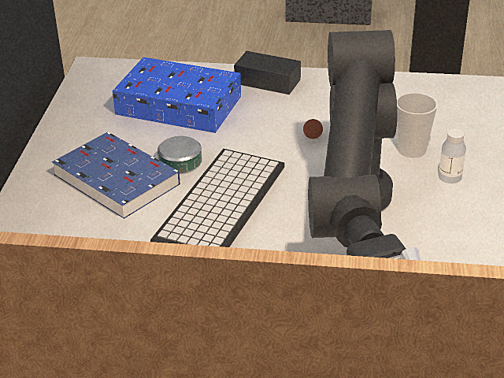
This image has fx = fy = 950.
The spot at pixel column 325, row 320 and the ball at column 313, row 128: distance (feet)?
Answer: 2.8 feet or so.
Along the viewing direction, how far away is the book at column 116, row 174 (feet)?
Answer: It's roughly 5.8 feet from the lens.
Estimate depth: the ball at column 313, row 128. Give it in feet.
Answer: 6.2 feet or so.
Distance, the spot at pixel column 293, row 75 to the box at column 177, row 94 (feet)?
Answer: Around 0.9 feet.
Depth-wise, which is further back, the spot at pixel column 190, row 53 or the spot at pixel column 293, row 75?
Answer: Farther: the spot at pixel column 190, row 53
